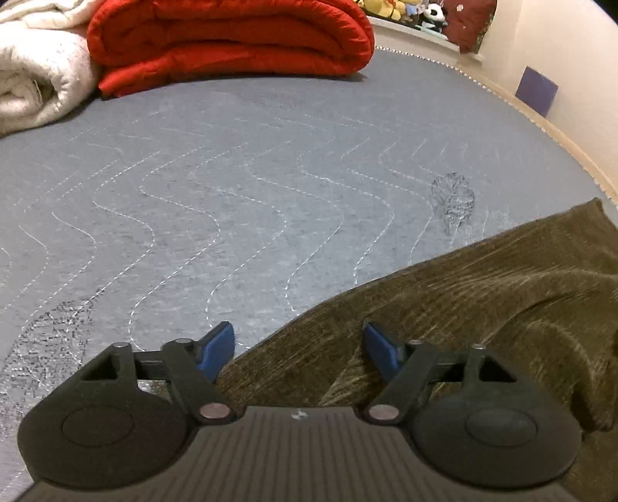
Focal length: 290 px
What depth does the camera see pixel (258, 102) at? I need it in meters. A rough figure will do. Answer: 0.39 m
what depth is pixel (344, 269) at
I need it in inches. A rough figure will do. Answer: 8 in
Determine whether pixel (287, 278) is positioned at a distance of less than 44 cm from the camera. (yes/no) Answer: yes
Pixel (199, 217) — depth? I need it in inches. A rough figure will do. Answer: 9 in
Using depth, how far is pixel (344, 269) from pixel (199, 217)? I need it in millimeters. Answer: 121 mm
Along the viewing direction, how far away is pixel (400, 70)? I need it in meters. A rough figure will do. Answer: 0.74 m
